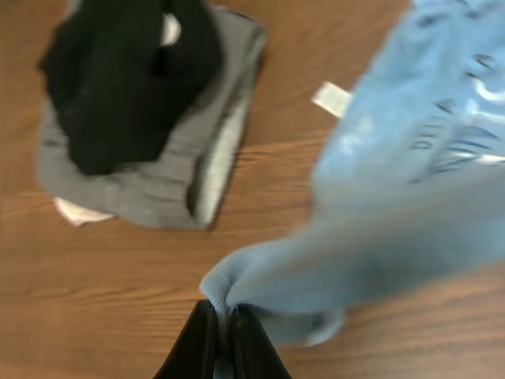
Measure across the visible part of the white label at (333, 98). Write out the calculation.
Actual size ≈ 3.6 cm
Endpoints: (318, 90), (346, 106)
Apparent size = √((346 − 318)² + (106 − 90)²) = 32 px
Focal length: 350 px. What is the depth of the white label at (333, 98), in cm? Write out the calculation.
Depth = focal length × actual size ÷ apparent size = 350 × 3.6 ÷ 32 = 39.4 cm
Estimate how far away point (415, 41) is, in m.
0.32
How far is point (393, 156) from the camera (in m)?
0.32
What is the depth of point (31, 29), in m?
0.63
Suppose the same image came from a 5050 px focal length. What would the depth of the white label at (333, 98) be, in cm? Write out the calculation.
Depth = focal length × actual size ÷ apparent size = 5050 × 3.6 ÷ 32 = 568.1 cm
